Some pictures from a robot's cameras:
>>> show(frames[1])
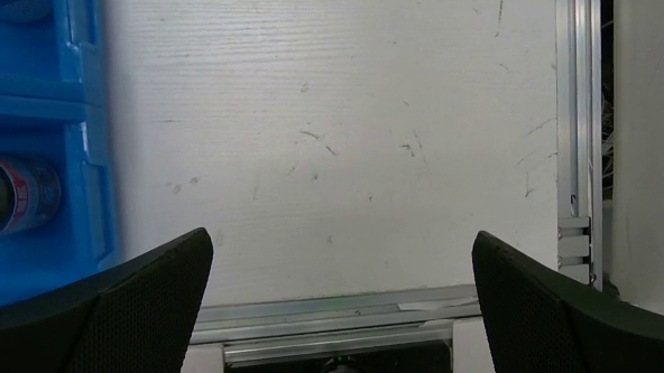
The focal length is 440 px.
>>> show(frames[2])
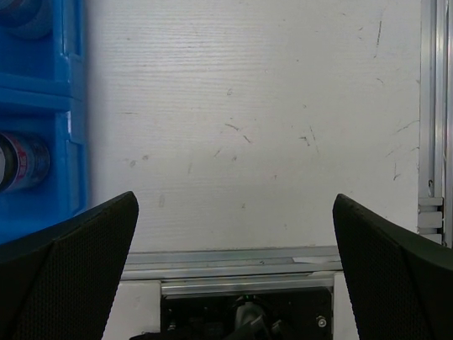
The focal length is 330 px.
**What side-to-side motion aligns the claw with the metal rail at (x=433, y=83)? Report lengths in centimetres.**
24.6 centimeters right

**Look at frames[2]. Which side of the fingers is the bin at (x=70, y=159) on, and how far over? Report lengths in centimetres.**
16.3 centimeters left

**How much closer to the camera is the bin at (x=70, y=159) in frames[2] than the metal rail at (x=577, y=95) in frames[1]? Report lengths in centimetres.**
12.5 centimeters

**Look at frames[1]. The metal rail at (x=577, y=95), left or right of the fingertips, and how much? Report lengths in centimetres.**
22.3 centimeters right

